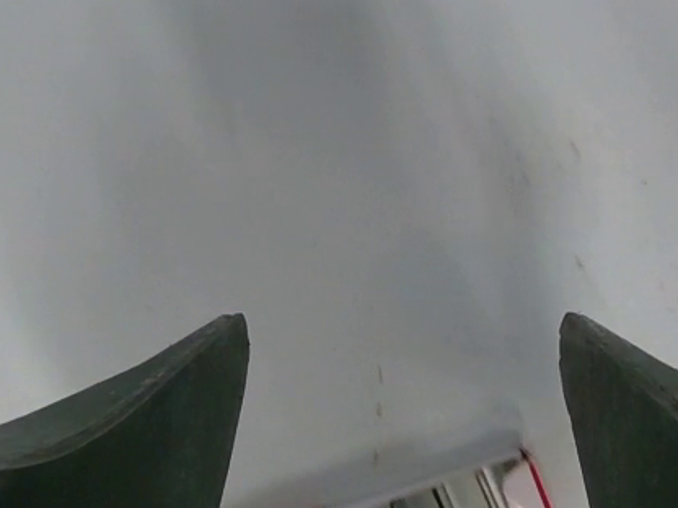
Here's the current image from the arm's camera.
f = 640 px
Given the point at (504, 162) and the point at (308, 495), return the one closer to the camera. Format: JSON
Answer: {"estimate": "point at (504, 162)"}
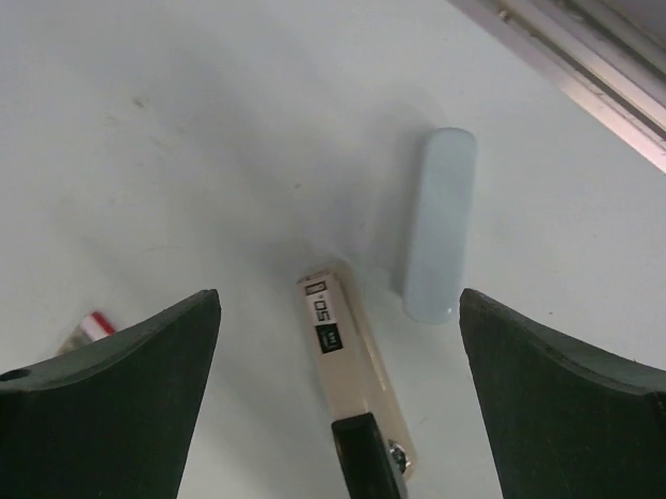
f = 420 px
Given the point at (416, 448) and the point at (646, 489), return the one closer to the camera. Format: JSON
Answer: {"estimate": "point at (646, 489)"}
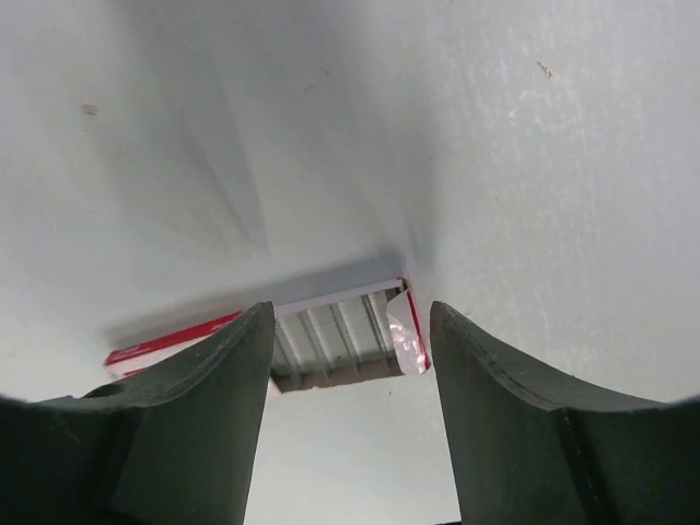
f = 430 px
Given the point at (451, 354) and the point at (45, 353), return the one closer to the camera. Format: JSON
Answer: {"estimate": "point at (451, 354)"}
